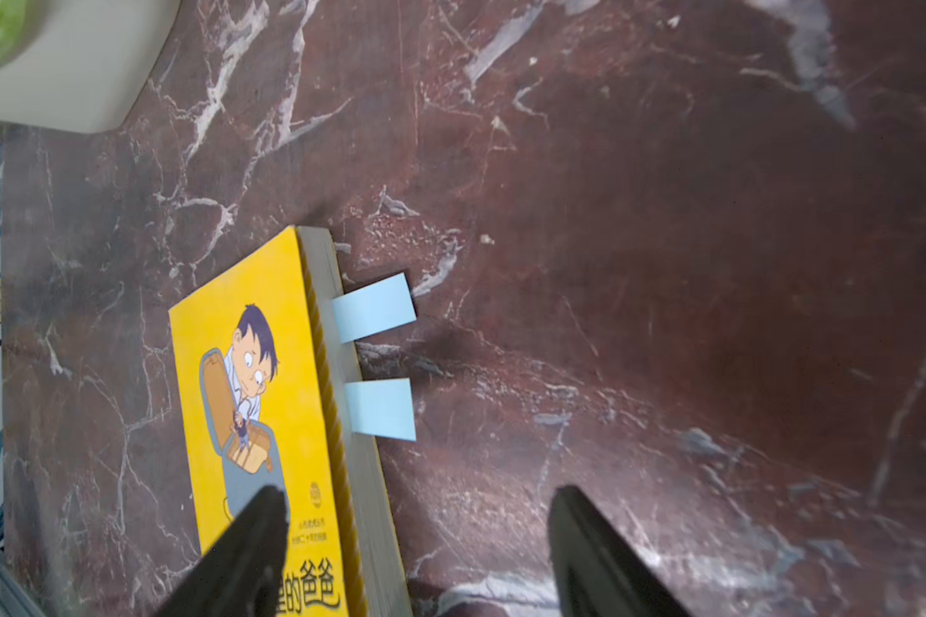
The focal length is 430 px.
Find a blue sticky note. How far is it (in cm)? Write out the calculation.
Pixel: (382, 402)
Endpoints: (377, 380), (382, 435)
Apparent size = √((382 - 377)² + (435 - 380)²) = 55 px
Actual size ≈ 2.1 cm
Distance = focal length · actual size / apparent size = 430 · 2.1 / 55 = 16.4 cm
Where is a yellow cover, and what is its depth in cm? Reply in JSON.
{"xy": [246, 360], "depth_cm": 21.9}
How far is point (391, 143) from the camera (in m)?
0.189
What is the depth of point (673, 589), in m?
0.125
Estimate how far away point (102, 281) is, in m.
0.377
